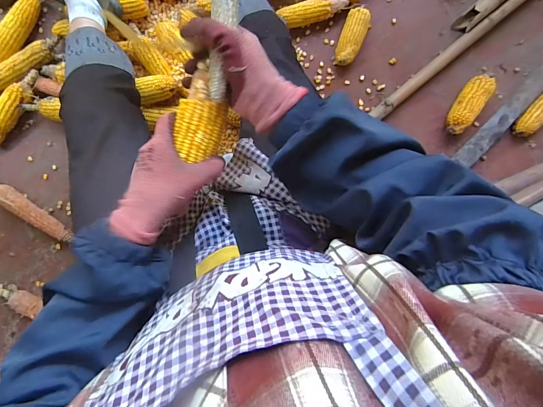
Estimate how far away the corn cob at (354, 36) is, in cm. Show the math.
Edge pixels: (363, 7), (341, 66)
Real span: about 15.9 cm
Apparent span = sqrt((363 - 341)^2 + (66 - 7)^2) = 63 px
Focal length: about 320 px
Distance from the camera = focal length * real span / apparent span = 320 * 15.9 / 63 = 80.8 cm
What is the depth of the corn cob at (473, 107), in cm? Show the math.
Edge pixels: (489, 75), (448, 133)
Real span: about 17.1 cm
Apparent span = sqrt((489 - 448)^2 + (133 - 75)^2) = 71 px
Distance from the camera = focal length * real span / apparent span = 320 * 17.1 / 71 = 77.1 cm
